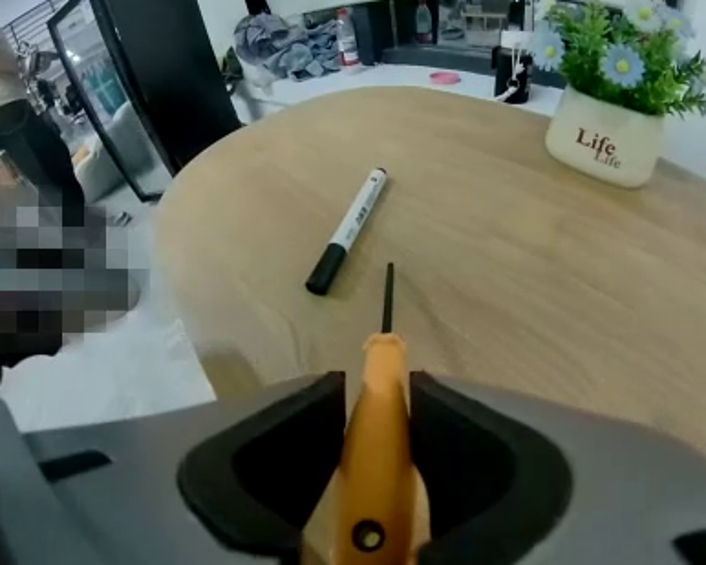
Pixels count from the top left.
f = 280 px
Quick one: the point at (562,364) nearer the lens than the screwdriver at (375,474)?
no
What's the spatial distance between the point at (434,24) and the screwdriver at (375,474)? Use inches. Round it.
Just about 57in.
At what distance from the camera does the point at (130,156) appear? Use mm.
Roughly 1636mm from the viewpoint.
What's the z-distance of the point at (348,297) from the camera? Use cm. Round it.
The camera is 19cm from the point at (348,297).
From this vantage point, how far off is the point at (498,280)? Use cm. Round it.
Around 17cm.
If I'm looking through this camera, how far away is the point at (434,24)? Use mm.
850mm.
